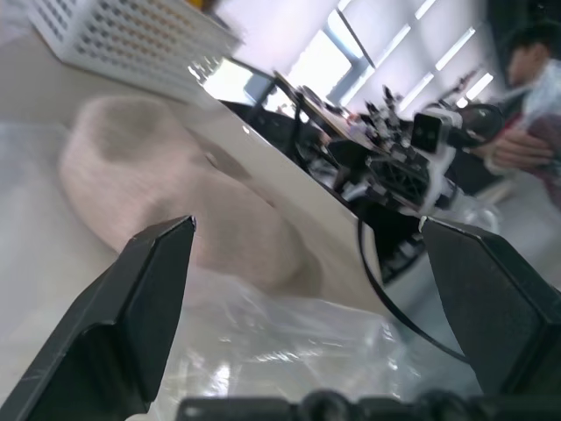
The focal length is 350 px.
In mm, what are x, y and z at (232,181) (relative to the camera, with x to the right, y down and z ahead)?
(-38, -25, 279)

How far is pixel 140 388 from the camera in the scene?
6.8 centimetres

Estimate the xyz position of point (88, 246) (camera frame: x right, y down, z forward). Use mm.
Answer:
(-122, 21, 218)

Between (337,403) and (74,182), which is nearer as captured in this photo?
(337,403)

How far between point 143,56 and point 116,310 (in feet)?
1.666

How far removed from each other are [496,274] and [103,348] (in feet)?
0.252

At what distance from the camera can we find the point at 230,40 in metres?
0.563

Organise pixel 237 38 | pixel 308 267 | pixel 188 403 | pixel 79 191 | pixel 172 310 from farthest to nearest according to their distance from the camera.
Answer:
pixel 237 38 → pixel 308 267 → pixel 79 191 → pixel 172 310 → pixel 188 403

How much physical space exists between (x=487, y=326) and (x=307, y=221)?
0.418 meters

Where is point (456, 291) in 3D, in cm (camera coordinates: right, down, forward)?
(4.4, 2.0, 8.6)

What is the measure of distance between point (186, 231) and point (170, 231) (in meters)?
0.013

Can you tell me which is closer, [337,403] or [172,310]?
[337,403]

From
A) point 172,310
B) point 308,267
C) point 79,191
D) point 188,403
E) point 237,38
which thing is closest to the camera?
point 188,403

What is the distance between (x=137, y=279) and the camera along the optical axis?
65 mm

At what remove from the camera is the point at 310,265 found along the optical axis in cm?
40.1

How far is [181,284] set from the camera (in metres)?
0.091

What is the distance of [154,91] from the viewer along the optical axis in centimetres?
50.7

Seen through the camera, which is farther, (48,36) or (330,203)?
(330,203)

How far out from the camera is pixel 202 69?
569 mm

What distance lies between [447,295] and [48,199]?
0.241 metres

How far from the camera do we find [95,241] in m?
0.224

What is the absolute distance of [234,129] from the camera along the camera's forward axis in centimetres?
60.7

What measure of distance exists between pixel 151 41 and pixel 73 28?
0.097 m
